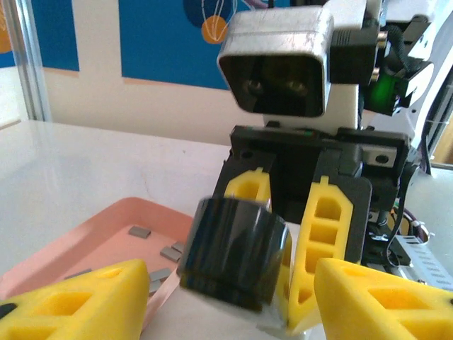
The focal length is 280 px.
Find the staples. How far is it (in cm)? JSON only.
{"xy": [139, 231], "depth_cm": 36.9}
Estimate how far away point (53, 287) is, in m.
0.071
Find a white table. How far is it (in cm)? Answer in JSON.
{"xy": [85, 163], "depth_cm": 54.0}
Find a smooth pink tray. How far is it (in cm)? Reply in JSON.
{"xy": [93, 237], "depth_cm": 32.7}
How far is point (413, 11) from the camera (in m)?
0.248
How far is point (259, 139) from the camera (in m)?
0.153
